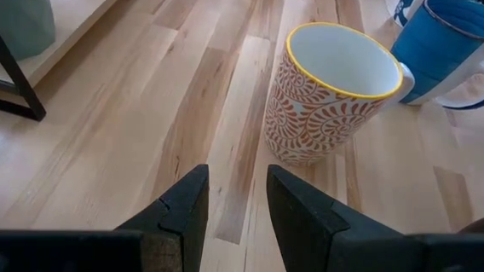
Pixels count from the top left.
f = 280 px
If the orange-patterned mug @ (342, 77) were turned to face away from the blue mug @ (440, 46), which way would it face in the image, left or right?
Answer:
left
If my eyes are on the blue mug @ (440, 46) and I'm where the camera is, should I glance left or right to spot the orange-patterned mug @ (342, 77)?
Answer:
left
